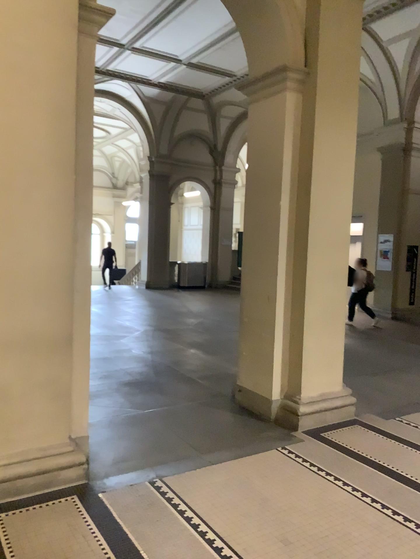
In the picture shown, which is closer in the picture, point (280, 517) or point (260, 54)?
point (280, 517)

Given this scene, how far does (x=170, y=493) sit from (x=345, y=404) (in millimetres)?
2193

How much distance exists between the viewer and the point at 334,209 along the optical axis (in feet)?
14.2

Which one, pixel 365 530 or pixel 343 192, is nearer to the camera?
pixel 365 530

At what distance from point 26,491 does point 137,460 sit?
0.80 metres

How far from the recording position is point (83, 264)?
11.0ft

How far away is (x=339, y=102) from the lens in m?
4.30

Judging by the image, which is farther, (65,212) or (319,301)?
(319,301)

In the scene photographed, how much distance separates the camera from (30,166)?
2910 mm

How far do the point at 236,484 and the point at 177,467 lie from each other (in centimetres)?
47

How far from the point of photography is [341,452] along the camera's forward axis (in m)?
3.69

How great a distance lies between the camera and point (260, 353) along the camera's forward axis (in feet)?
15.1

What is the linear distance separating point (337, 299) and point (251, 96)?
2.11 metres

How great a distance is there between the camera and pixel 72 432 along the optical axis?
3.30 metres

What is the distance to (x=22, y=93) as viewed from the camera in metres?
2.85

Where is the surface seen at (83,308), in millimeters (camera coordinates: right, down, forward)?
(-910, 250, 3373)

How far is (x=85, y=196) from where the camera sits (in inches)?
133

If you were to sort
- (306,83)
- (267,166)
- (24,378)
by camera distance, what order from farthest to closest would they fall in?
(267,166) → (306,83) → (24,378)

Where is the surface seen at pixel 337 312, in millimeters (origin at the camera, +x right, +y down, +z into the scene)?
(1203, 367, 4398)

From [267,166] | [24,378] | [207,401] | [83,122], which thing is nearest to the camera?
[24,378]

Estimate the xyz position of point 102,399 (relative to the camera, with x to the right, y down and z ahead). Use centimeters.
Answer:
(-108, 128, 472)

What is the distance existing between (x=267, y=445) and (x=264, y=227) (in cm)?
197

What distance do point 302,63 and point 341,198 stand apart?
1267 mm
